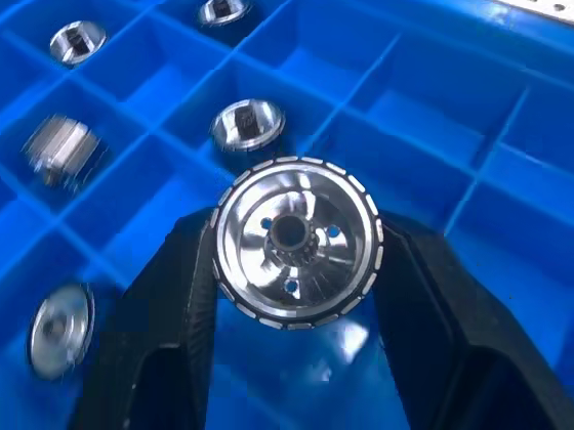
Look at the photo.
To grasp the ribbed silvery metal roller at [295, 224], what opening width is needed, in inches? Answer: 1.5 in
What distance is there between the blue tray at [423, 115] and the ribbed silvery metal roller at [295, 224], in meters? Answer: 0.119 m
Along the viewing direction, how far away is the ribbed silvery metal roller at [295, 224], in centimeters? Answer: 9.3 cm
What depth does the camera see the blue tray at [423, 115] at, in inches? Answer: 7.1 in
